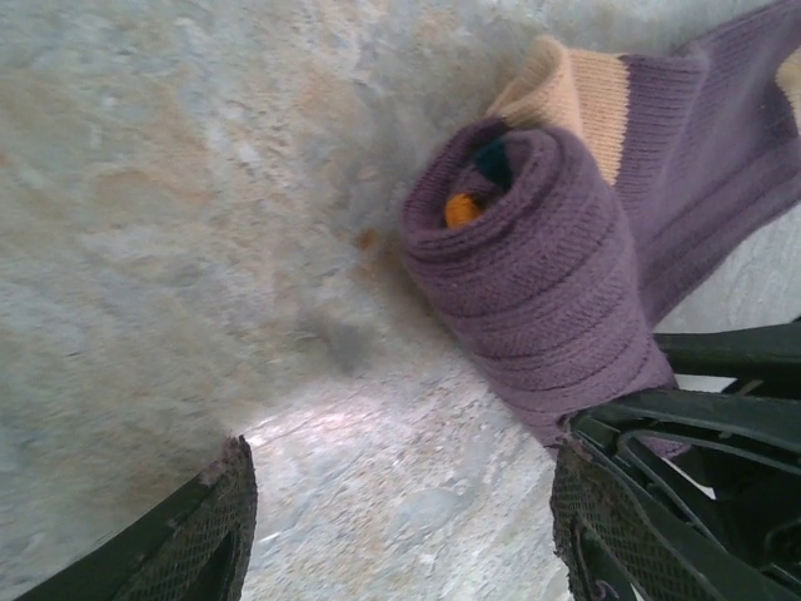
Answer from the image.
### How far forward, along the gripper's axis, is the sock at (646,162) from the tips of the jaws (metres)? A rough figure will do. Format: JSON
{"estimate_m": 0.06}

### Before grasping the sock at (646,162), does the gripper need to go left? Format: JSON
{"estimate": false}

